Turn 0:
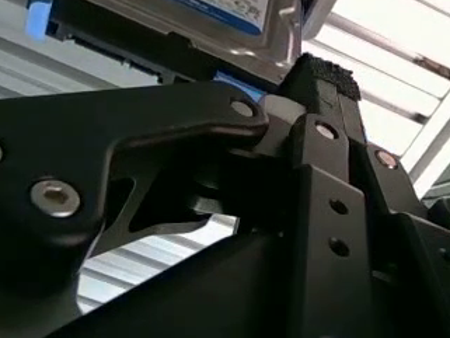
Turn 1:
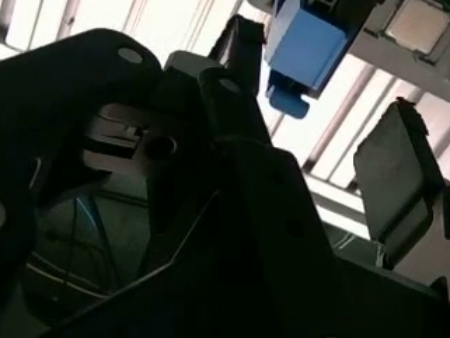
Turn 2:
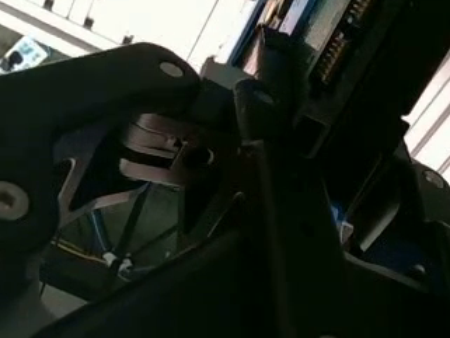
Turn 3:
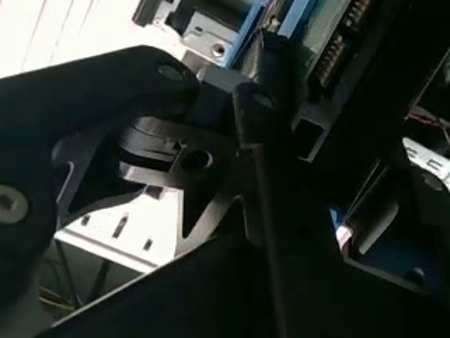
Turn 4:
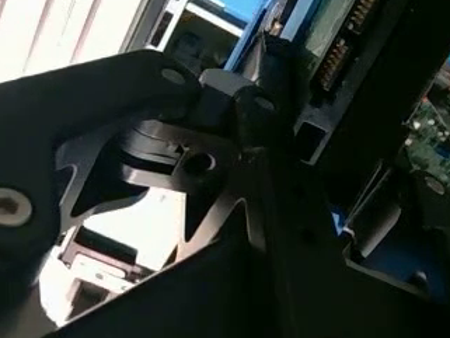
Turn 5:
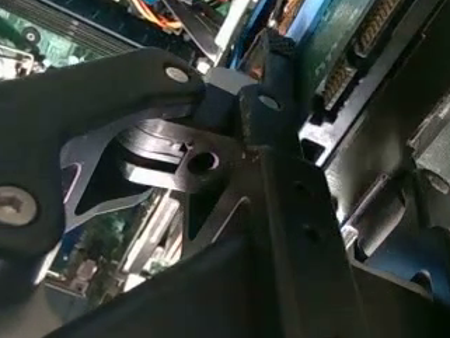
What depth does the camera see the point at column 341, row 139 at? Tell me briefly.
Estimated at 5.1 inches.
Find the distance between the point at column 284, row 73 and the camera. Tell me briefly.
The depth is 5.5 inches.
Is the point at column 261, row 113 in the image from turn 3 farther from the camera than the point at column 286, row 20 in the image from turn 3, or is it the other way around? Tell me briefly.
the point at column 286, row 20 in the image from turn 3
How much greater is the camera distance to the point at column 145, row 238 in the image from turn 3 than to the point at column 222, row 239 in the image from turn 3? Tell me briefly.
My estimate is 24.2 inches.
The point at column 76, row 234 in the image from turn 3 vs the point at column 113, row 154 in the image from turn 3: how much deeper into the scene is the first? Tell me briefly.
About 23.6 inches.
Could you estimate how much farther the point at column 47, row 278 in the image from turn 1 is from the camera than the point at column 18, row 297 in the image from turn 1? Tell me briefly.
It's 64.1 inches farther away.
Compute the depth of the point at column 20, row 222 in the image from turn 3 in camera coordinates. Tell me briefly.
Around 2.8 inches.
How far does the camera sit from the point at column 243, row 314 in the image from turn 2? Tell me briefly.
That's 3.0 inches.
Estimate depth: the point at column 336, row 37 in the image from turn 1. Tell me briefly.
7.9 inches, roughly.
